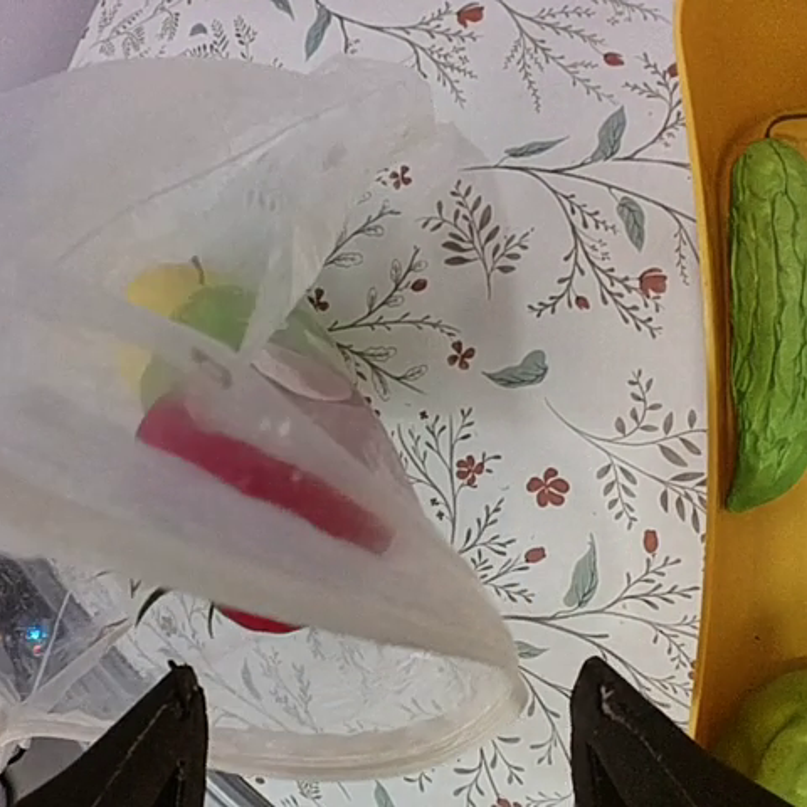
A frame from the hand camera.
Input: gripper to the bumpy green gourd at (785, 259): go left or go right?
Output: right
Input: gripper to the yellow tub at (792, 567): go left or go right?
Output: right
Input: How much farther forward along the tool axis is the yellow tub than the fingertips? Use m.
Output: 0.065
Input: Estimate the distance from the camera to the bumpy green gourd at (785, 259). Use m.
Output: 0.143
